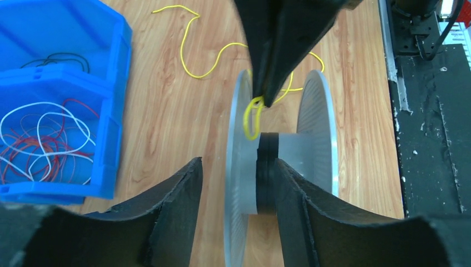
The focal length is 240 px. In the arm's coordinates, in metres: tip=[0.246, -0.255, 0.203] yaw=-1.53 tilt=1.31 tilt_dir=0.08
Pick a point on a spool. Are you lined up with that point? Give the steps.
Spool: pixel (306, 147)
Where the gripper would land if it went straight down: (248, 184)
Error right in the image: about 0.051 m
Error up in the image: about 0.031 m
Image right, in the arm's axes = (cos(yaw), sin(yaw)) = (cos(-1.53), sin(-1.53)) = (0.041, -0.999)
Image up, in the arm's axes = (-sin(yaw), cos(yaw)) = (0.999, 0.041)
Move = error right * image right + error up * image up = 0.051 * (0.041, -0.999) + 0.031 * (0.999, 0.041) = (0.033, -0.050) m
New position = tip + move = (0.246, -0.255) + (0.033, -0.050) = (0.279, -0.305) m
Distance to move = sqrt(0.033^2 + (-0.050)^2) = 0.060 m
Lined up (within 0.02 m)? 0.060 >= 0.02, so no
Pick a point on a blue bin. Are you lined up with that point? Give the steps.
Blue bin: pixel (74, 30)
Where the gripper would land if it went straight down: (248, 184)
Error right in the image: about -0.310 m
Error up in the image: about 0.287 m
Image right, in the arm's axes = (cos(yaw), sin(yaw)) = (cos(-1.53), sin(-1.53)) = (0.041, -0.999)
Image up, in the arm's axes = (-sin(yaw), cos(yaw)) = (0.999, 0.041)
Move = error right * image right + error up * image up = -0.310 * (0.041, -0.999) + 0.287 * (0.999, 0.041) = (0.274, 0.321) m
New position = tip + move = (0.246, -0.255) + (0.274, 0.321) = (0.520, 0.066) m
Distance to move = sqrt(0.274^2 + 0.321^2) = 0.422 m
Lined up (within 0.02 m)? 0.422 >= 0.02, so no
